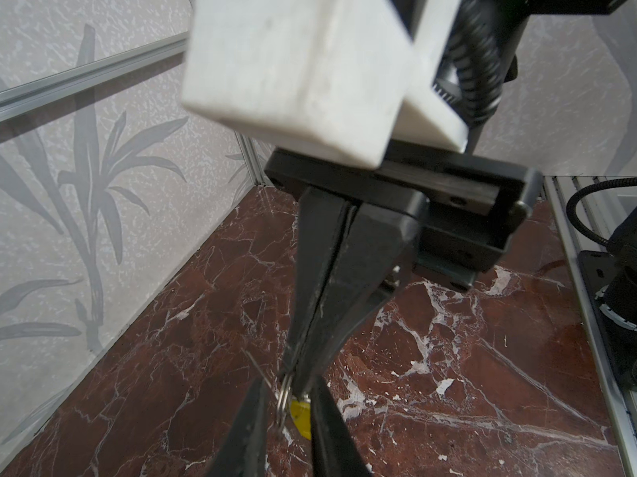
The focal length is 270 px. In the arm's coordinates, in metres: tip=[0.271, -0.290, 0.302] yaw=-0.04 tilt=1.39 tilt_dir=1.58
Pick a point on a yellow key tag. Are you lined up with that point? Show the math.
Yellow key tag: pixel (296, 403)
Where the gripper would land if lowered straight down: below the picture
Gap right in the picture: about -0.003 m
Gap up in the picture: about 0.008 m
Picture right, in the arm's axes = (cos(yaw), sin(yaw)) = (cos(-0.04), sin(-0.04)) = (0.999, -0.040)
Picture up, in the arm's axes = (-sin(yaw), cos(yaw)) = (0.040, 0.999)
Move = gap right * picture right + gap up * picture up = -0.003 * (0.999, -0.040) + 0.008 * (0.040, 0.999) = (-0.003, 0.008) m
Goal = tip + move = (0.271, -0.290) + (-0.003, 0.008) = (0.268, -0.282) m
Distance to move = sqrt((-0.003)^2 + 0.008^2) = 0.009 m
Lined up (within 0.02 m)? 0.009 < 0.02, so yes
